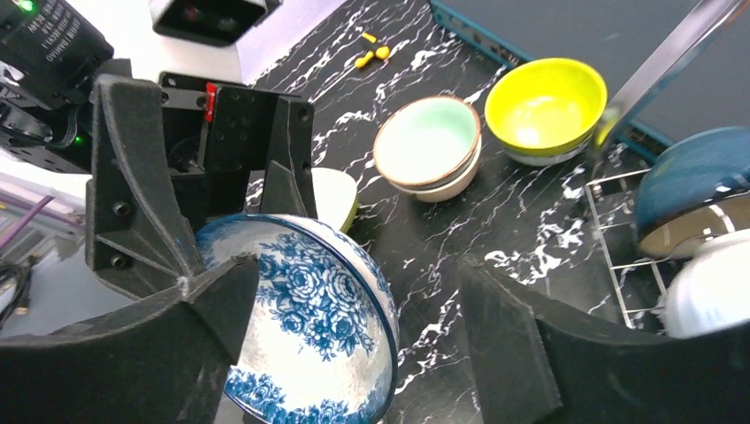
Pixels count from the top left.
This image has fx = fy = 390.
Ignore everything else; how wide is the yellow-green bowl at (544, 106)? Use a full sentence.

The physical width of the yellow-green bowl at (544, 106) comes out to 4.6 inches.

Who's farther from the camera here, the whitish bowl at (334, 196) or the floral bowl at (301, 344)? Use a full sentence.

From the camera's viewpoint, the farther of the whitish bowl at (334, 196) and the floral bowl at (301, 344) is the whitish bowl.

Along the viewing direction, how far away is the yellow-green bowl at (544, 106)? Use a full sentence.

Seen from the camera, the yellow-green bowl at (544, 106) lies at a depth of 16.8 inches.

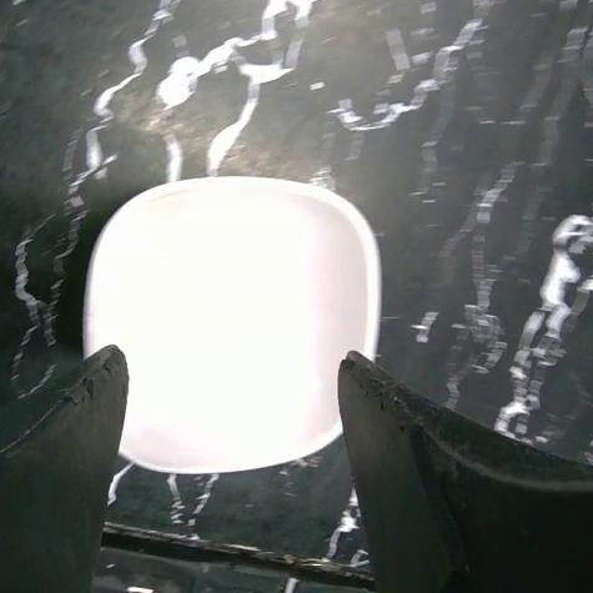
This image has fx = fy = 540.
Ignore everything else; how wide is the small white rounded bowl? Use a full sentence.

The physical width of the small white rounded bowl comes out to 4.1 inches.

Along the viewing direction, how far away is the small white rounded bowl? Use a full sentence.

Seen from the camera, the small white rounded bowl lies at a depth of 7.5 inches.

